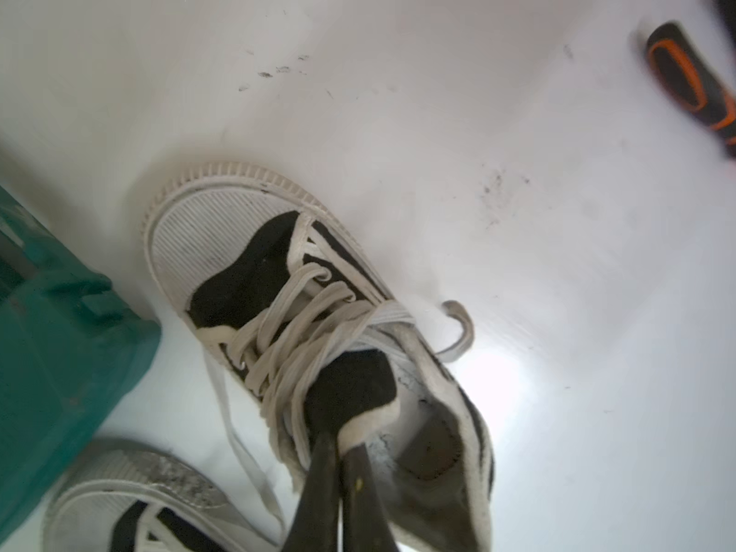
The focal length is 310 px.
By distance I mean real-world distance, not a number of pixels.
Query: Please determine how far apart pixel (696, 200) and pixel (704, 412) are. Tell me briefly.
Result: About 144 mm.
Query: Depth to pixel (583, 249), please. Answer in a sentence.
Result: It's roughly 236 mm from the lens.
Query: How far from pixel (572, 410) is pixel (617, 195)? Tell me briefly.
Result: ~148 mm
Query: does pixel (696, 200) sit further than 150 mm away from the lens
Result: Yes.
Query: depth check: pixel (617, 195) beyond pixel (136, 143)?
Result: Yes.
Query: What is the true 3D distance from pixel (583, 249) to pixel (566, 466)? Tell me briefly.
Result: Looks like 147 mm.
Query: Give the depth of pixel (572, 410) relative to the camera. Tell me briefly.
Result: Estimated at 235 mm.
